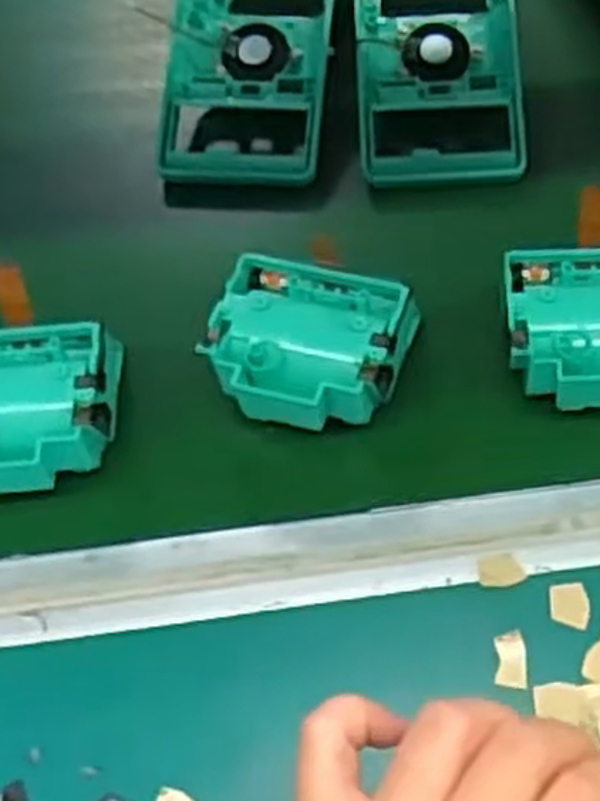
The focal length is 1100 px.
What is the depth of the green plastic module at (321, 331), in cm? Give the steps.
Edges: (206, 325), (403, 366)
Physical size ≈ 8.4 cm
Size in pixels = √((403 - 206)² + (366 - 325)²) = 201 px
Distance from the camera = focal length · physical size / size in pixels = 1100 · 8.4 / 201 = 46.0 cm
